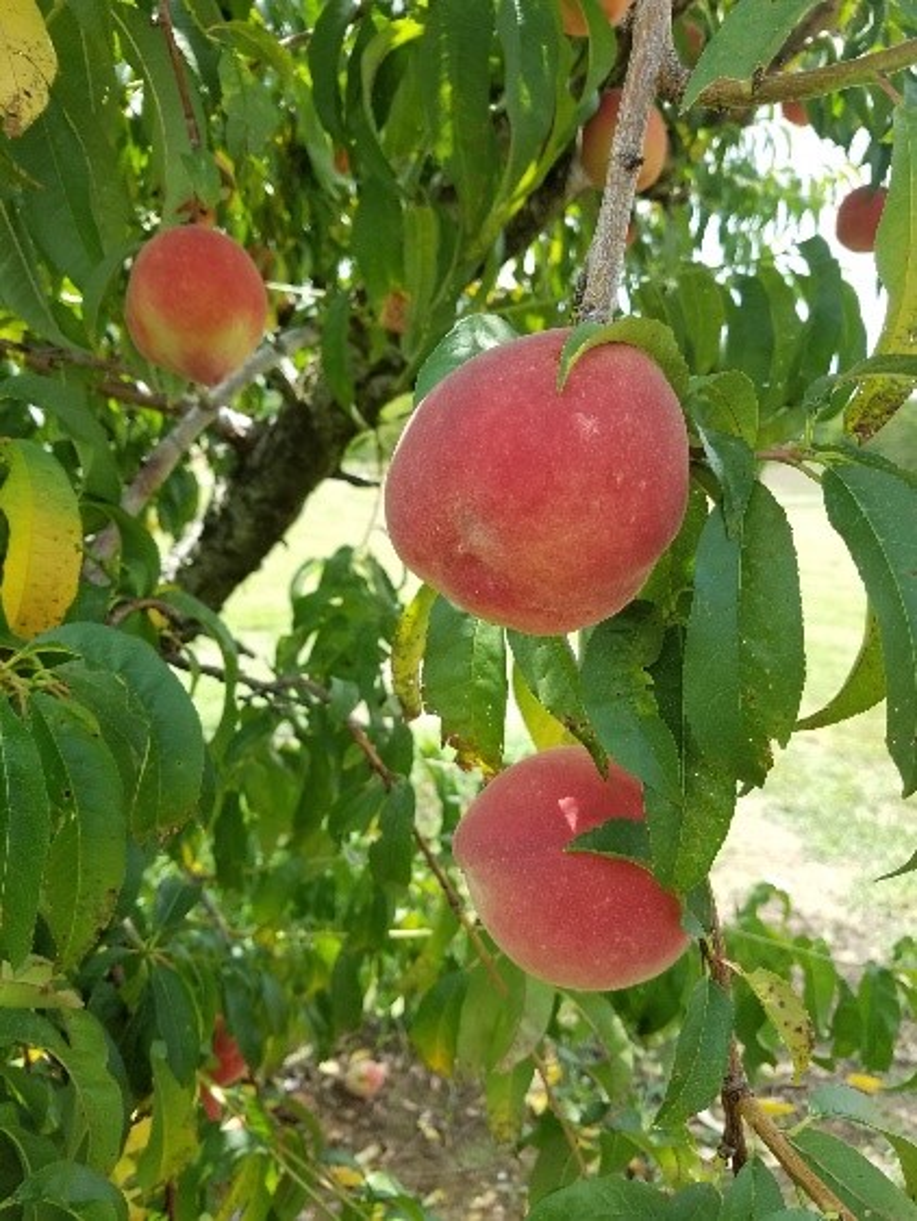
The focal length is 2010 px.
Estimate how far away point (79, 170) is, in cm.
76.3
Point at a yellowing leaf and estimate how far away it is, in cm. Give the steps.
Location: (785, 1015)
Opposite edges: (759, 967), (807, 1067)
Span in the image = √((807 - 759)² + (1067 - 967)²) = 111 px
Physical span ≈ 3.4 cm
Distance = focal length · physical span / span in the image = 2010 · 3.4 / 111 = 61.6 cm
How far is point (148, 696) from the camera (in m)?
0.634
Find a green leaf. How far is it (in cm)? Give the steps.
Location: (744, 639)
Opposite edges: (739, 778), (757, 485)
Span in the image = √((757 - 739)² + (778 - 485)²) = 294 px
Physical span ≈ 7.3 cm
Distance = focal length · physical span / span in the image = 2010 · 7.3 / 294 = 49.9 cm
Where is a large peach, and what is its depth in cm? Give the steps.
Location: (542, 483)
Opposite edges: (411, 570), (674, 394)
Span in the image = √((674 - 411)² + (570 - 394)²) = 316 px
Physical span ≈ 7.7 cm
Distance = focal length · physical span / span in the image = 2010 · 7.7 / 316 = 49.0 cm
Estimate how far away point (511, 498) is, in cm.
48.2
